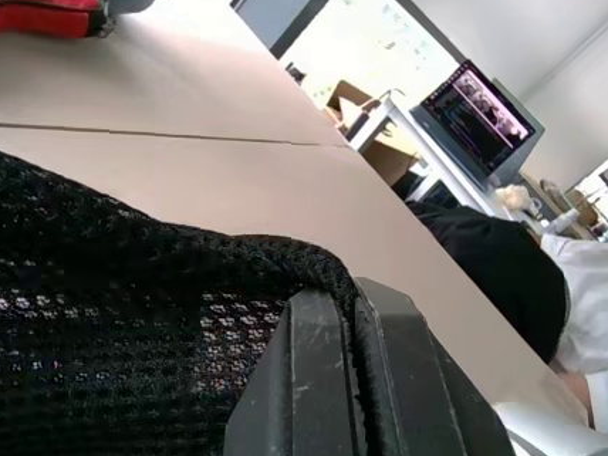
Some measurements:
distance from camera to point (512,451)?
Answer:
6.1 centimeters
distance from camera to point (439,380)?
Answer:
6.7 centimeters
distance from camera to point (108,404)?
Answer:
11.4 centimeters
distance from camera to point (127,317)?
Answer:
11.7 centimeters
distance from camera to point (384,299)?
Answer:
8.4 centimeters
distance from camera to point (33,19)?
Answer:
32.0 centimeters
